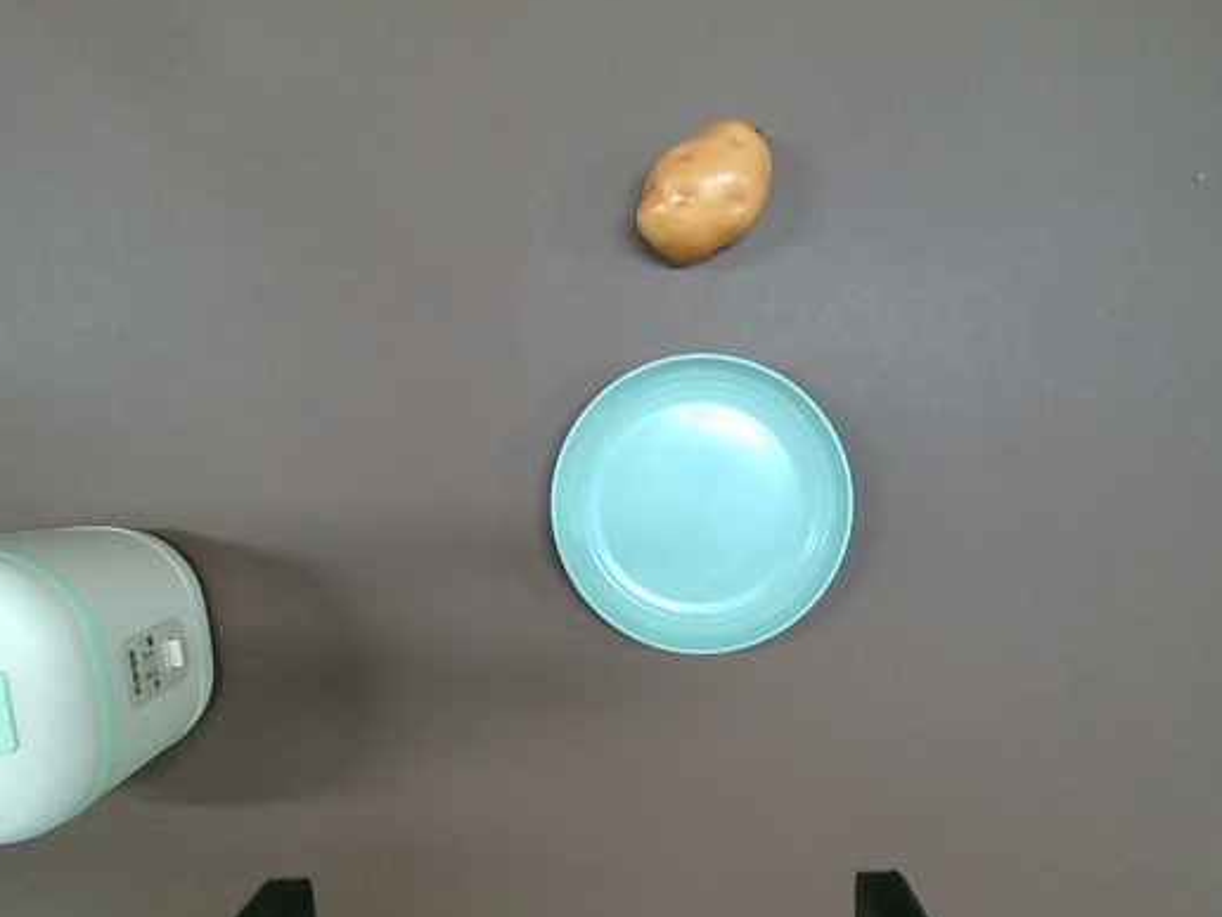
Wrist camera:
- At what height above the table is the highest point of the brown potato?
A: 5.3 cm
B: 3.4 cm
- A
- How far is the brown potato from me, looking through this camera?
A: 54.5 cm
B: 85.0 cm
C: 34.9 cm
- A
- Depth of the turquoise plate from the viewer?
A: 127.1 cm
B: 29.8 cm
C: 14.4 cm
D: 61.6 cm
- D
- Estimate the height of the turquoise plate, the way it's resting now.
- 1.9 cm.
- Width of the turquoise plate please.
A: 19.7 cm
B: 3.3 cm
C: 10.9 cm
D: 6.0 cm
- A
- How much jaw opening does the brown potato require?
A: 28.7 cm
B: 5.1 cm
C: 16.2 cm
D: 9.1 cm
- D
